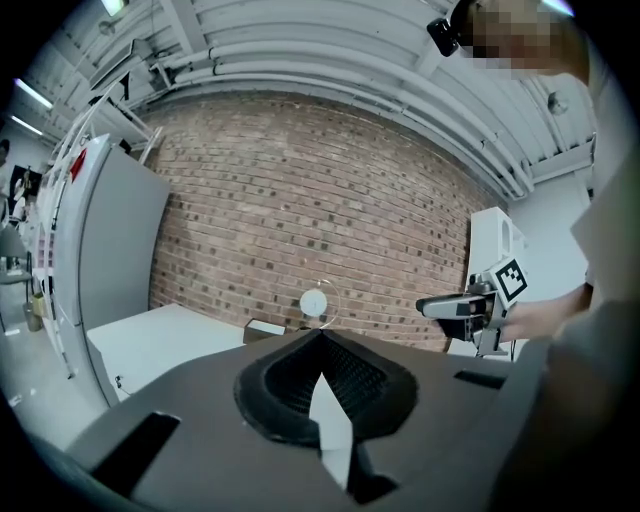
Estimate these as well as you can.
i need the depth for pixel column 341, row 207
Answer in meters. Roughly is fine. 0.89
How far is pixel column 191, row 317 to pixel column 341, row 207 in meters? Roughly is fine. 1.11
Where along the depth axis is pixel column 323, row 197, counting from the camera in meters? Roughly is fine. 0.88
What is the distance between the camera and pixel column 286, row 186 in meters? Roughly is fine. 0.85
